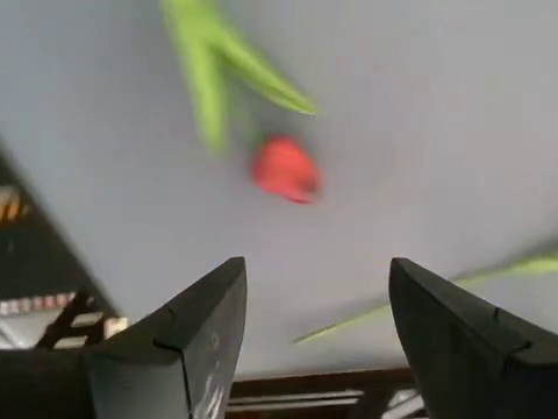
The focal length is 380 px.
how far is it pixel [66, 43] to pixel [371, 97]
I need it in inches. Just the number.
7.1
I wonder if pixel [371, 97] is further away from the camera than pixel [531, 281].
nope
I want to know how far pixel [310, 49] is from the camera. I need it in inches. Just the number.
8.2
